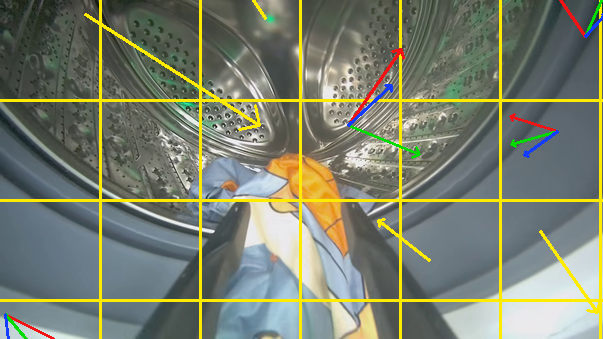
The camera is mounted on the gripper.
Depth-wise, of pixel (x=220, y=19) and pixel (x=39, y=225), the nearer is pixel (x=39, y=225).
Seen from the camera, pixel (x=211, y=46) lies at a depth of 334 mm.
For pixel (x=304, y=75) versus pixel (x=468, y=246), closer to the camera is pixel (x=468, y=246).
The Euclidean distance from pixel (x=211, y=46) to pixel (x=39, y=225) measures 290 mm.
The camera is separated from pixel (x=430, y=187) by 156 mm.
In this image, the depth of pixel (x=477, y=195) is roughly 126 mm.
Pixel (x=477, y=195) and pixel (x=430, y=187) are 32 mm apart.
